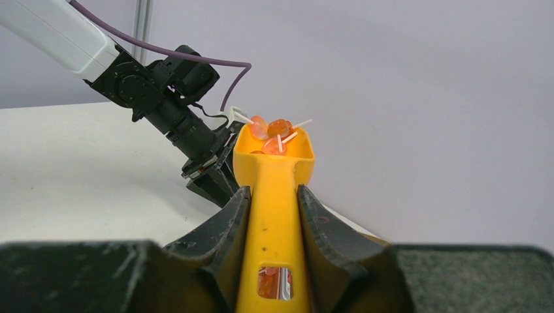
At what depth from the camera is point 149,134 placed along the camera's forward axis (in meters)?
0.71

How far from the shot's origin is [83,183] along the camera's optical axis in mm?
483

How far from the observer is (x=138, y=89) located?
352mm

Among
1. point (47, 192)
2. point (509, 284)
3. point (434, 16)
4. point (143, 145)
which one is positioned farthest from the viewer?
point (143, 145)

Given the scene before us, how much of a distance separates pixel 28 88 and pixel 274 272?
84.3 cm

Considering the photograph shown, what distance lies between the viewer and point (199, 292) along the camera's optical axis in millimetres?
54

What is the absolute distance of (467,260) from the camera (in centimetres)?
3.2

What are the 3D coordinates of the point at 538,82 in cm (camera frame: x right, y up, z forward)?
(41.1, 12.1, 44.0)

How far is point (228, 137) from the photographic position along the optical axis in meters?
0.46

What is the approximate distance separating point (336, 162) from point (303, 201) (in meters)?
0.54

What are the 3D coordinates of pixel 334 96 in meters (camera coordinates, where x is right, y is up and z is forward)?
(0.123, 0.134, 0.604)

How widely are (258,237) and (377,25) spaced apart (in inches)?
21.44

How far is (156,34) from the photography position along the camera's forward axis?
2.642 ft

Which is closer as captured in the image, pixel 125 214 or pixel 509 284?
pixel 509 284

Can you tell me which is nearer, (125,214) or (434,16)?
(125,214)

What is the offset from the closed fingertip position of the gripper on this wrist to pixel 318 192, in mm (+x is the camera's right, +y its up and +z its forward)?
(101, -63, 540)

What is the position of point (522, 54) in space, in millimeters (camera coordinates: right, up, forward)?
(387, 166, 442)

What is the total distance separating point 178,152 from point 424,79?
0.55 m

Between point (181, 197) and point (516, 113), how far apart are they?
1.978 ft

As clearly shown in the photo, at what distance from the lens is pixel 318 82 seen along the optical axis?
61.2 centimetres

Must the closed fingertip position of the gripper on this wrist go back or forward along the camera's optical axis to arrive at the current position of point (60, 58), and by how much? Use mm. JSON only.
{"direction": "forward", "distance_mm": 143}

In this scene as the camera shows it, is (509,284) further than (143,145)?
No

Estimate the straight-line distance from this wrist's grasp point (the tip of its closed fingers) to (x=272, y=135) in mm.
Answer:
102

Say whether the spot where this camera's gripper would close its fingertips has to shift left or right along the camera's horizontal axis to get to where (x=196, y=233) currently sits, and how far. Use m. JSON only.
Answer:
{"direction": "left", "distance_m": 0.024}

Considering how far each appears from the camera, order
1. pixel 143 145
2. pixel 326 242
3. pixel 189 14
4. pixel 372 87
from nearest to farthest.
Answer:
pixel 326 242 → pixel 372 87 → pixel 143 145 → pixel 189 14

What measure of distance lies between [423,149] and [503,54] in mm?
197

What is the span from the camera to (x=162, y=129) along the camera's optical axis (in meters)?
0.41
